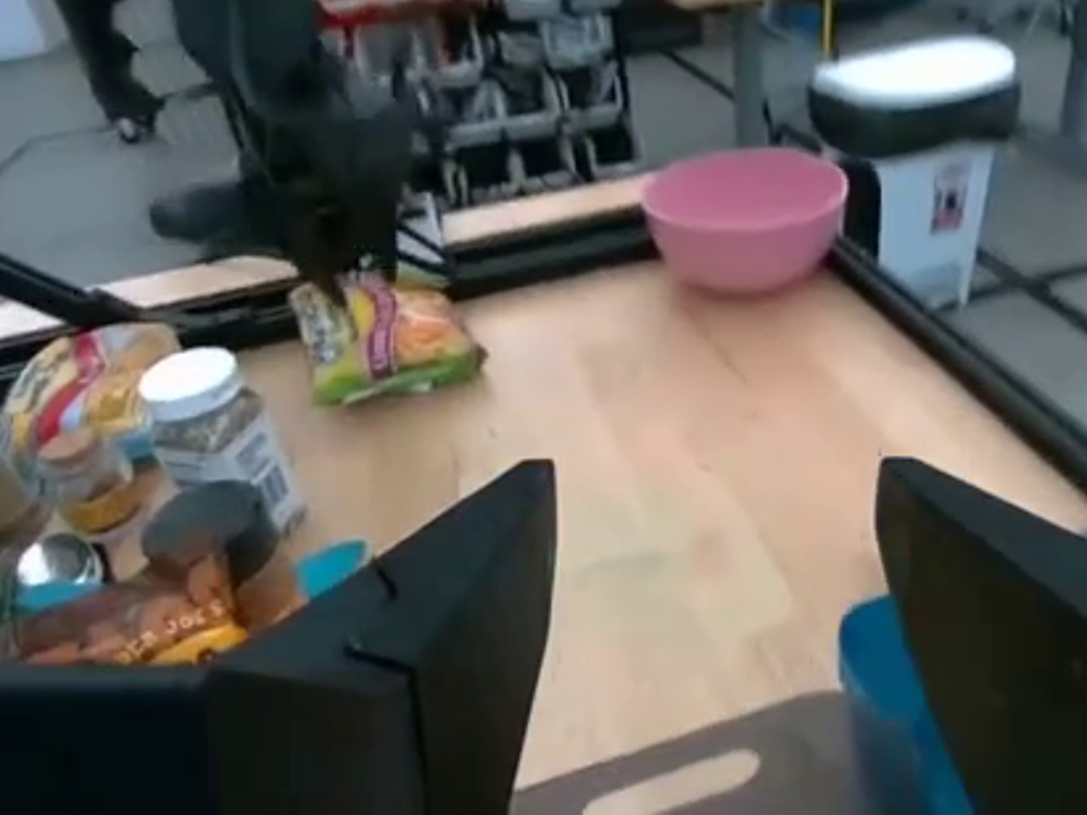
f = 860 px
is the ramen packet at [391, 344] thinner than 20 centimetres across
Yes.

Nearer to camera: the jar at [215, 431], or the ramen packet at [391, 344]?
The jar.

The ramen packet at [391, 344] from the jar at [215, 431], distance? No need to be exact. Say it as you would aloud.
Sixteen centimetres.

